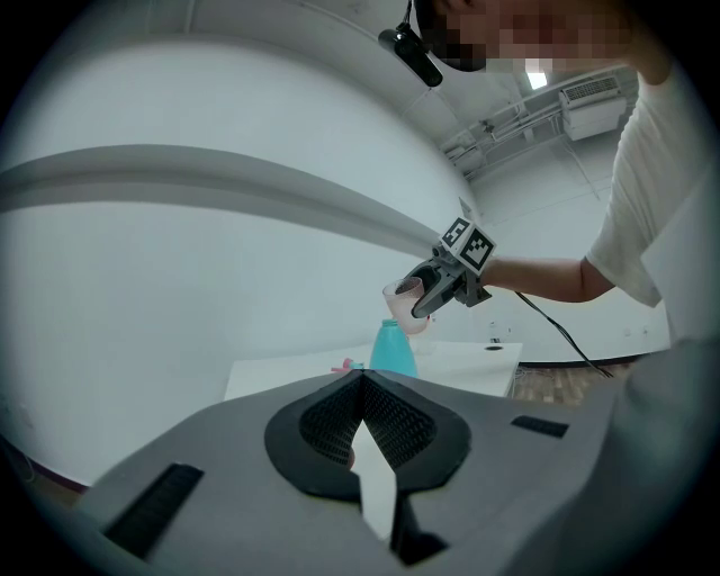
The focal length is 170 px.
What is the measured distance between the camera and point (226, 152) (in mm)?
419

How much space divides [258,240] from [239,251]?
0.290 ft

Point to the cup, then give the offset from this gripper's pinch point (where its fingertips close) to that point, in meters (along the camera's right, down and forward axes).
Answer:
(406, 303), offset (0.072, -0.027, 0.190)

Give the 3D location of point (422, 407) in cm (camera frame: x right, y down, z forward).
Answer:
(2.8, 5.5, 6.7)

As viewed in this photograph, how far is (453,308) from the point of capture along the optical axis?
147.4cm

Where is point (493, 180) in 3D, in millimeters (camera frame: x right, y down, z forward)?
(2182, -1804, 2134)

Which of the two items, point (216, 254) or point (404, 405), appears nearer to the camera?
point (404, 405)

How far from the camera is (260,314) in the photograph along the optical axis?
1.892 feet

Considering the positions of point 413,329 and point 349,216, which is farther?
point 349,216

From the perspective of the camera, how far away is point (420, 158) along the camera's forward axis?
1326mm

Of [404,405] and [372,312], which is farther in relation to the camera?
[372,312]

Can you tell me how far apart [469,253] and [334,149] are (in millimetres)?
868

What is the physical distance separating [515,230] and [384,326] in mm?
2917

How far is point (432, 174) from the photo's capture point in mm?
1407

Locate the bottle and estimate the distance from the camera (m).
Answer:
(392,349), 0.236 m

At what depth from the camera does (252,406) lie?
63mm

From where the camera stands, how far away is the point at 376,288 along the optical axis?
0.932m

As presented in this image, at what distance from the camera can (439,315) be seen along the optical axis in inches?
50.79

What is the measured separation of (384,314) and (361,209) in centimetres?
59.4
